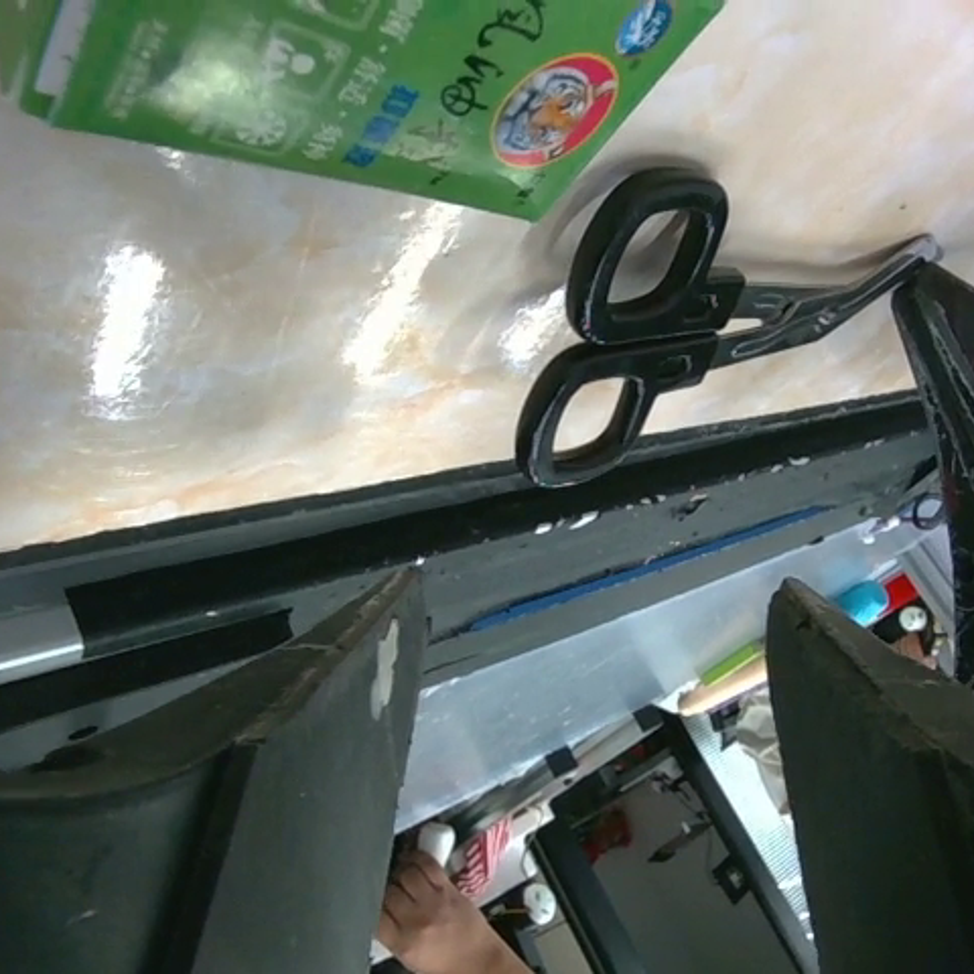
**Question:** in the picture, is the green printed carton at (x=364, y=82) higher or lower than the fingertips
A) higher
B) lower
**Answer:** A

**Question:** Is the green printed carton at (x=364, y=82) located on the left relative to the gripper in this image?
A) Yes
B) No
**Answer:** A

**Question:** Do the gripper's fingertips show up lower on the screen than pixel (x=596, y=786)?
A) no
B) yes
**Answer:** A

